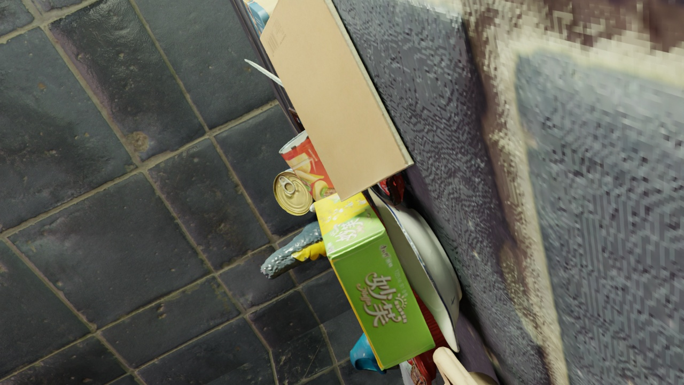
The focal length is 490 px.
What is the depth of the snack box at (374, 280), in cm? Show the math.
Edge pixels: (332, 195), (409, 359)
Physical size across the line of sight: about 22.8 cm
Size in the image = sqrt((409 - 332)^2 + (359 - 195)^2) = 181 px
Distance = focal length * physical size / size in the image = 490 * 22.8 / 181 = 61.7 cm
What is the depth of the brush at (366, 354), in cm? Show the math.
Edge pixels: (361, 334), (385, 373)
Physical size across the line of sight: about 7.3 cm
Size in the image = sqrt((385 - 361)^2 + (373 - 334)^2) = 46 px
Distance = focal length * physical size / size in the image = 490 * 7.3 / 46 = 77.8 cm
